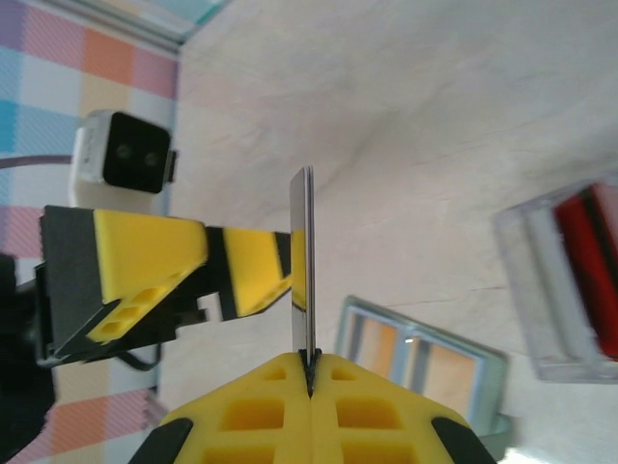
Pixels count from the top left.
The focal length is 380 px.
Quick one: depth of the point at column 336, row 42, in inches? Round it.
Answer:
17 in, roughly.
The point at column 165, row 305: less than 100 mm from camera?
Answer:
No.
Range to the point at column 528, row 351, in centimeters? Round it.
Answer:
About 26 cm from the camera.
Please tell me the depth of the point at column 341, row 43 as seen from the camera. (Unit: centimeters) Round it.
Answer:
42 cm.
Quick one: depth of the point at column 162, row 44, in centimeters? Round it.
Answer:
78 cm, roughly.
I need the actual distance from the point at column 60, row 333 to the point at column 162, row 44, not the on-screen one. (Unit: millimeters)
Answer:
Around 792 mm, point to point.
